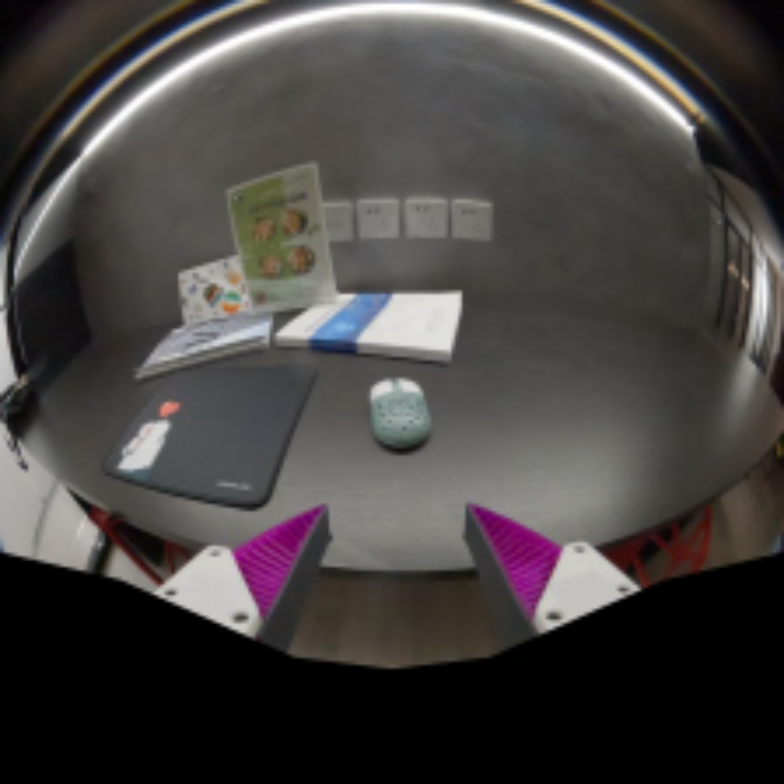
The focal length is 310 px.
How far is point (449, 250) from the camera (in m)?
0.623
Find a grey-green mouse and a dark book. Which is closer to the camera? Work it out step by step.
Grey-green mouse: pixel (400, 414), depth ≈ 31.0 cm
Dark book: pixel (201, 344), depth ≈ 52.3 cm
Depths: 31.0 < 52.3
Closer to the camera: grey-green mouse
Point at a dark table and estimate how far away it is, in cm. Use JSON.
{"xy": [526, 439], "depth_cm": 31.0}
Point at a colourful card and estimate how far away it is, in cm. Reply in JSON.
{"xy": [281, 236], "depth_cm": 54.4}
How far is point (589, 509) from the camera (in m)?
0.224
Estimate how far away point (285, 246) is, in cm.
55.6
